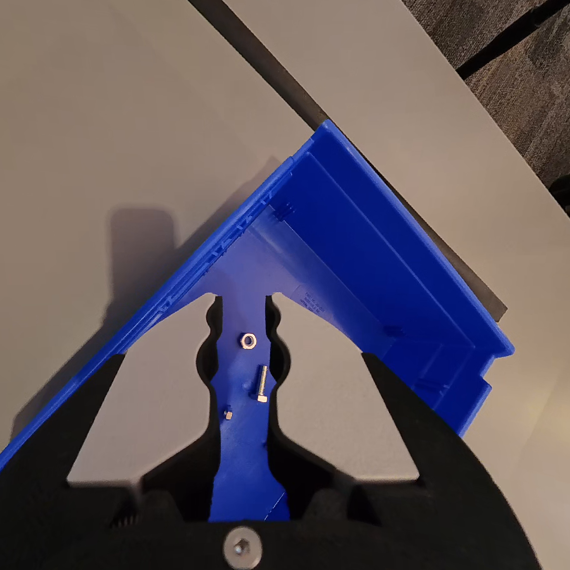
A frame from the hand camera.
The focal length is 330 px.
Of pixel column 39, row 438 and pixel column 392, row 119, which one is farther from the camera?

pixel column 392, row 119

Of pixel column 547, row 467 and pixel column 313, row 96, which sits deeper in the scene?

pixel column 547, row 467

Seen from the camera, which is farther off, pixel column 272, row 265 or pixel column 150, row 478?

pixel column 272, row 265

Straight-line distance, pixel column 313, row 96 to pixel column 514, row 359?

approximately 366 millimetres

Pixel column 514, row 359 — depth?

approximately 416 millimetres

